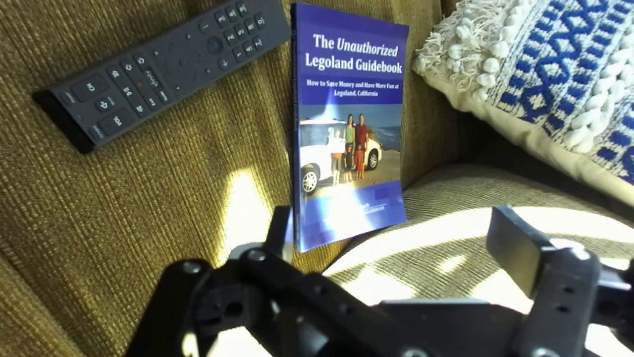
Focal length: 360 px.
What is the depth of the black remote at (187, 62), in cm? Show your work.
True size ≈ 18.2 cm
Endpoints: (56, 125), (285, 16)
Apparent size = sqrt((285 - 56)^2 + (125 - 16)^2) = 254 px
Distance from the camera = focal length * true size / apparent size = 360 * 18.2 / 254 = 25.8 cm
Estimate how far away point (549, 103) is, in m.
0.411
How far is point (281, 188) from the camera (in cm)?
35.1
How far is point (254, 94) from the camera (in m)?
0.314
